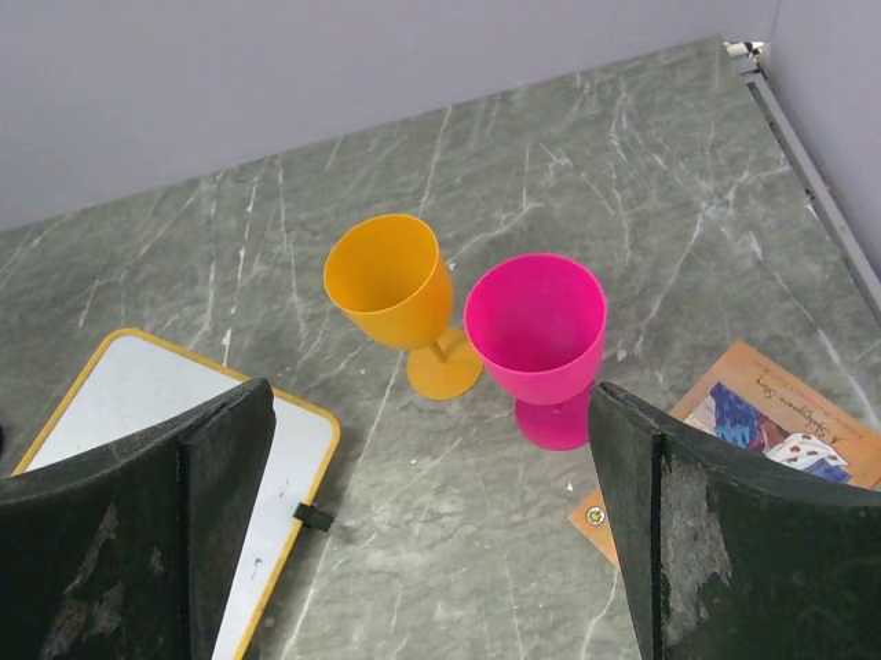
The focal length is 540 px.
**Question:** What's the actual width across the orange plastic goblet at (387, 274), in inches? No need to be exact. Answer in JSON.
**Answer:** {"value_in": 3}

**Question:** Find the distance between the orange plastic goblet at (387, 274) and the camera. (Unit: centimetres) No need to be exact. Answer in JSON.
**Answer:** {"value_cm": 43}

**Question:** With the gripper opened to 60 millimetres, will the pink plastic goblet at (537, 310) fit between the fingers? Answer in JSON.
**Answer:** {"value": false}

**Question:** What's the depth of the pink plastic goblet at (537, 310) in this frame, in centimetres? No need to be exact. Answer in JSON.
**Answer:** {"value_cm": 37}

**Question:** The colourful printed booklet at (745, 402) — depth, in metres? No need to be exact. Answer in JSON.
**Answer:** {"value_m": 0.41}

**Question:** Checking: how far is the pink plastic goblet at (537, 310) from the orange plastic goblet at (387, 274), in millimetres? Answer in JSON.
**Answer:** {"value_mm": 125}

